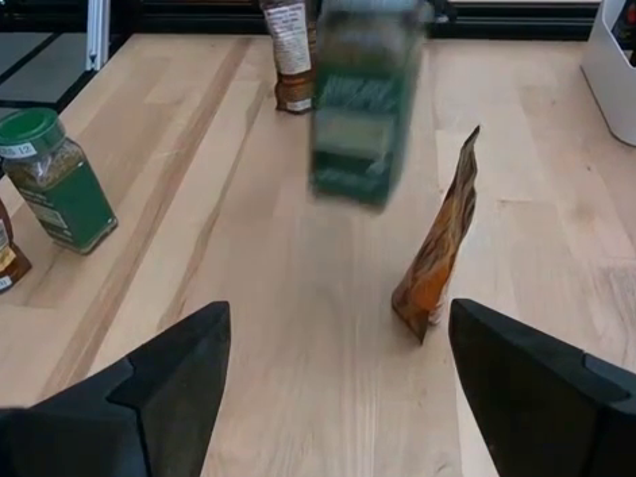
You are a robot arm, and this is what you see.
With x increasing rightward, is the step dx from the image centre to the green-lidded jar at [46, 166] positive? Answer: No
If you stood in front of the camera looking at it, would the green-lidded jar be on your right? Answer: Yes
